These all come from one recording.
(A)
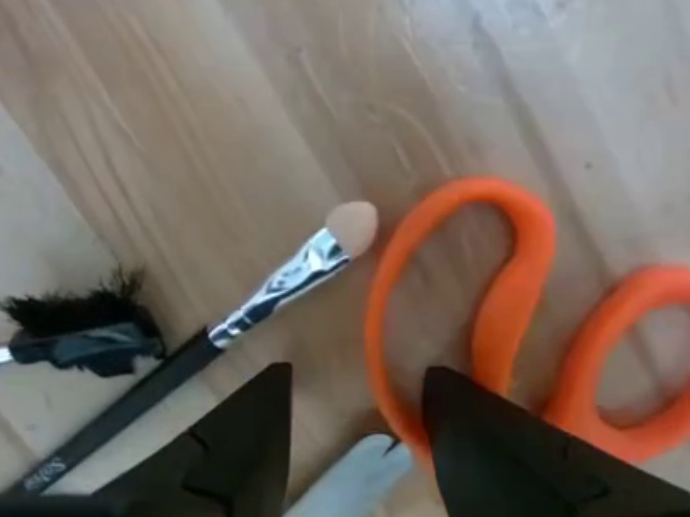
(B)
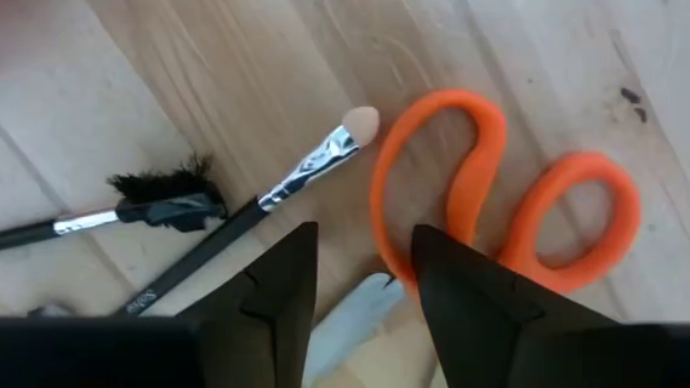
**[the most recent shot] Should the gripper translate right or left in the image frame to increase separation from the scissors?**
left

